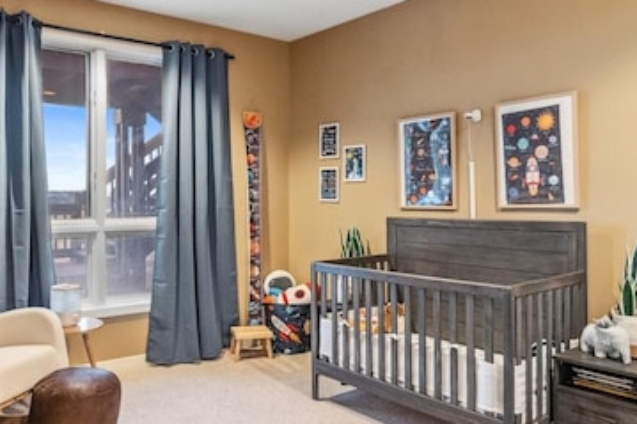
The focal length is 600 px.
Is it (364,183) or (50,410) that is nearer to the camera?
(50,410)

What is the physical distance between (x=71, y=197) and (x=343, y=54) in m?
2.21

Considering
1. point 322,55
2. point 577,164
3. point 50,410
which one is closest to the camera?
point 50,410

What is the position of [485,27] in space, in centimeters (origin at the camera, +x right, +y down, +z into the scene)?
(96, -107, 349)

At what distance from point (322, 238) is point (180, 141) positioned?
1335mm

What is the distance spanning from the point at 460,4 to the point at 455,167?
984 mm

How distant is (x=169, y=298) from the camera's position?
4.08m

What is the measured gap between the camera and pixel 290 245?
4978 millimetres

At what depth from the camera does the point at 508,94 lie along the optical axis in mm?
3404

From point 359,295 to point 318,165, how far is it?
160 centimetres

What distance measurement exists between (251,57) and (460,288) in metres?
2.75

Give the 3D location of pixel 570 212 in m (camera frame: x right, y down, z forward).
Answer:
(1.29, 0.00, 3.15)

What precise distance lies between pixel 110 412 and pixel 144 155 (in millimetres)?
2061

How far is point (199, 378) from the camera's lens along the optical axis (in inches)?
151

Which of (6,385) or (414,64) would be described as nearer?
(6,385)

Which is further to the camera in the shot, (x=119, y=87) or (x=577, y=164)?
(x=119, y=87)

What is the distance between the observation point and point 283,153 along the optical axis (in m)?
4.92

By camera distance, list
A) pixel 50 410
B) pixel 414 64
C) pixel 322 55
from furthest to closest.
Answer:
pixel 322 55 → pixel 414 64 → pixel 50 410

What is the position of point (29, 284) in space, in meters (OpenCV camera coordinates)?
(-1.75, 0.44, 3.53)

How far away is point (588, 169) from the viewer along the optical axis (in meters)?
3.08

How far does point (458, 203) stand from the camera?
3.69m

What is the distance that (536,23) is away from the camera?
3.26m

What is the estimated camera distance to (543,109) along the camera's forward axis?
10.6ft
